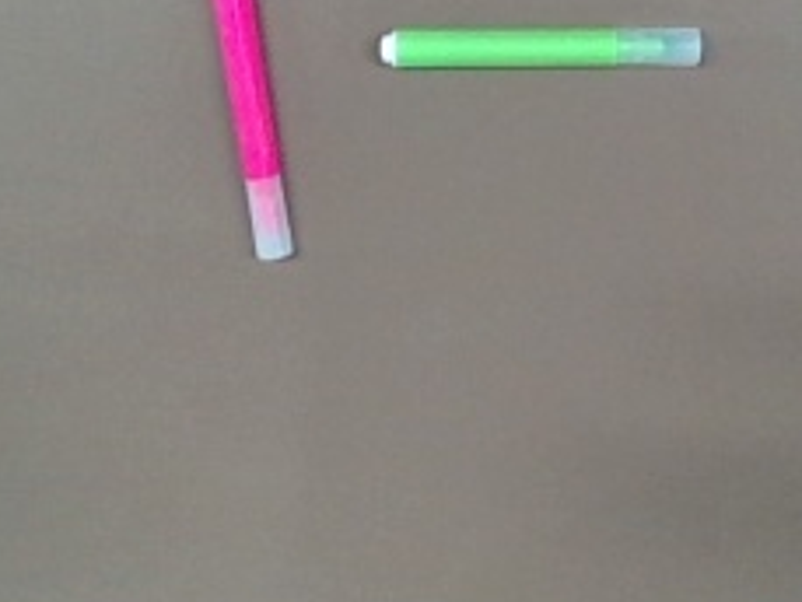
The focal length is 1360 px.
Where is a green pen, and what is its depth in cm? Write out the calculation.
Pixel: (408, 50)
Edge pixels: (379, 49), (702, 49)
Apparent span = 702 - 379 = 323 px
Physical span ≈ 13.5 cm
Distance = focal length · physical span / apparent span = 1360 · 13.5 / 323 = 56.8 cm
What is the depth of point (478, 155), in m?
0.58
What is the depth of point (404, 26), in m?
0.57
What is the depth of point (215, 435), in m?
0.61
